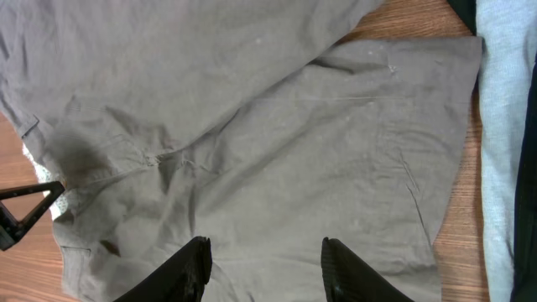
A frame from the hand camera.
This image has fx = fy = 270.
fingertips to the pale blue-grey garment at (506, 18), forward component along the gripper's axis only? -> 0.121m.
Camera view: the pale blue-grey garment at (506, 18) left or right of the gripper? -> Right.
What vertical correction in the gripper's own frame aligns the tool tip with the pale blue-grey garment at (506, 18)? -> 0.076m up.
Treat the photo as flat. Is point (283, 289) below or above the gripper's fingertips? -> Below.
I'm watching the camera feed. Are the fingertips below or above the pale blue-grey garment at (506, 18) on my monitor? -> Below.
